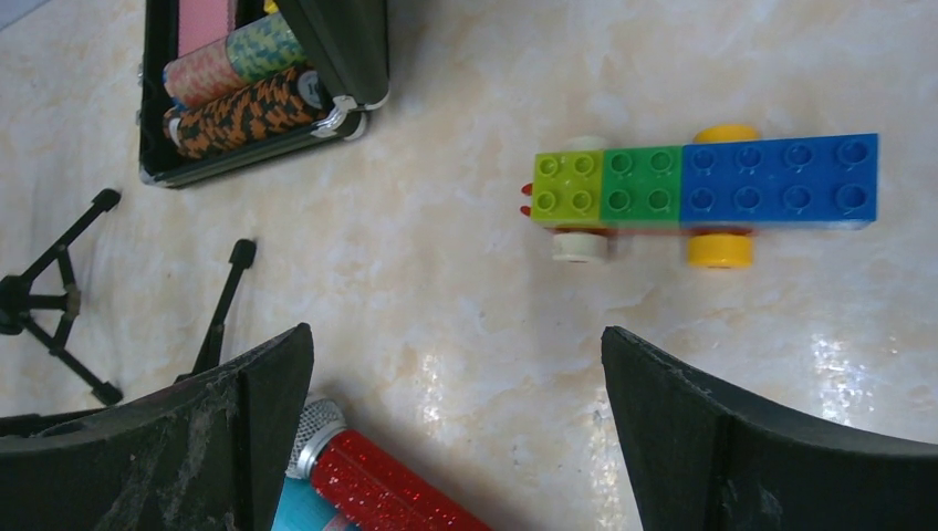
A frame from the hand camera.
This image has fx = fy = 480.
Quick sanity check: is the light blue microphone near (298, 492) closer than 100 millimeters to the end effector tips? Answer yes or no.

no

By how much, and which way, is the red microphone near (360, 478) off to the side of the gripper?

56 millimeters to the left

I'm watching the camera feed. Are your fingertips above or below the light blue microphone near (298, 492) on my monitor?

above

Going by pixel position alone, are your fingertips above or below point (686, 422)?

above

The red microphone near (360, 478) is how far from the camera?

260 millimeters

